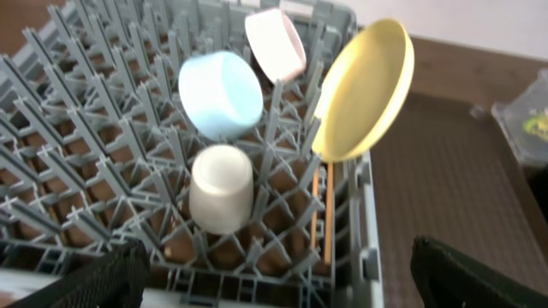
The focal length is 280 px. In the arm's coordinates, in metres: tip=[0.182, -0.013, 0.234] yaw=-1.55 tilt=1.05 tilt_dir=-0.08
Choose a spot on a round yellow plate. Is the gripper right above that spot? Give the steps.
Round yellow plate: pixel (366, 85)
Going straight down, the gripper lands: below the image
Error right in the image ~ 0.143 m
Error up in the image ~ 0.252 m
Image right, in the arm's axes = (cos(yaw), sin(yaw)) = (cos(-1.55), sin(-1.55)) = (0.021, -1.000)
Image up, in the arm's axes = (-sin(yaw), cos(yaw)) = (1.000, 0.021)
Move = error right * image right + error up * image up = 0.143 * (0.021, -1.000) + 0.252 * (1.000, 0.021) = (0.255, -0.138) m
Target = tip + move = (0.182, -0.013) + (0.255, -0.138) = (0.437, -0.151) m
Distance to move = sqrt(0.255**2 + (-0.138)**2) = 0.290 m
Lined up (within 0.02 m)? 0.290 >= 0.02, so no
